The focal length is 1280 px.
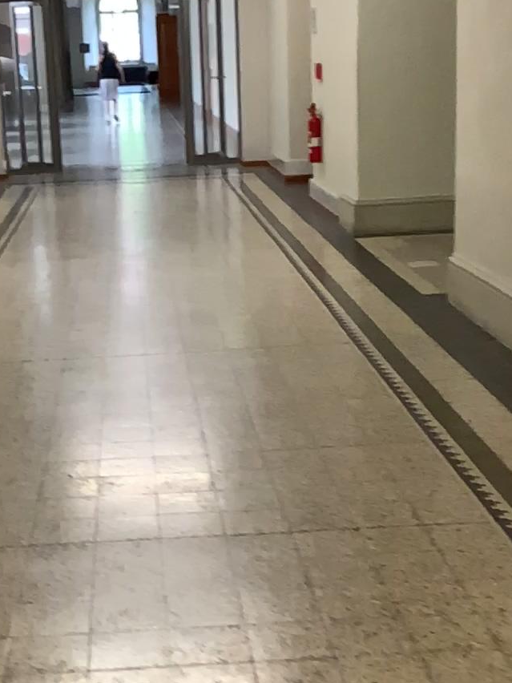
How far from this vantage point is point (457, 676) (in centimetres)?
302

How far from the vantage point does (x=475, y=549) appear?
375 centimetres

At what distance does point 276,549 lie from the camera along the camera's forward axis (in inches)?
149

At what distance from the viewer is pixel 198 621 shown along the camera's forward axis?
10.9 feet

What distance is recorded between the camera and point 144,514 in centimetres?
409
